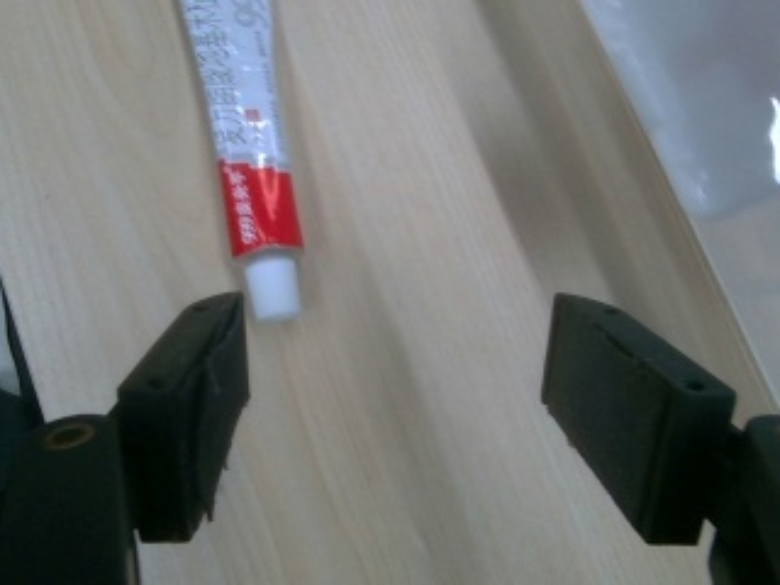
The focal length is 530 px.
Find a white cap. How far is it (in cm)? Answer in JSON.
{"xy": [271, 271], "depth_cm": 15.0}
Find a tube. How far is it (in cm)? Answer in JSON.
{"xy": [227, 25], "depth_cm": 15.9}
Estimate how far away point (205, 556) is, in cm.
15.7
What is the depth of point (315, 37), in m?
0.18
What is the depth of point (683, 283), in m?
0.17
